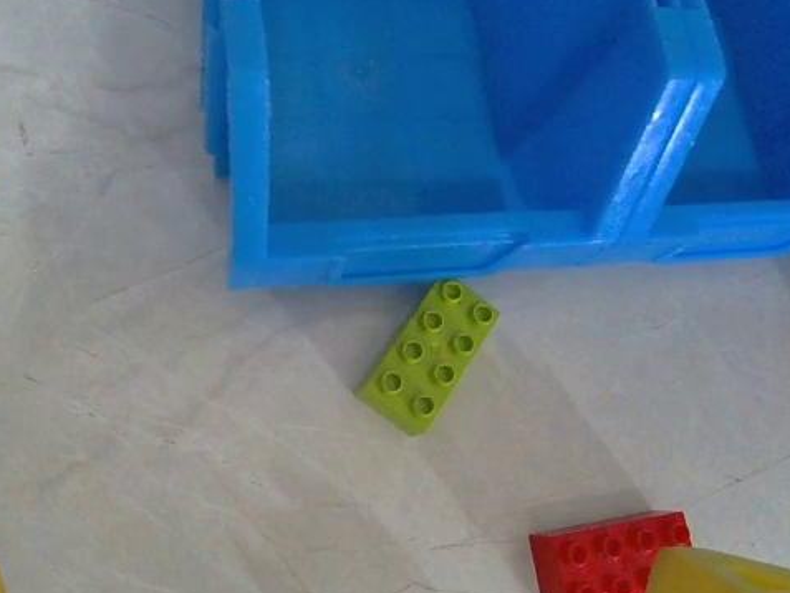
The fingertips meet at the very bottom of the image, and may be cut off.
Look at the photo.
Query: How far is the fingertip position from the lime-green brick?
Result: 18.5 centimetres
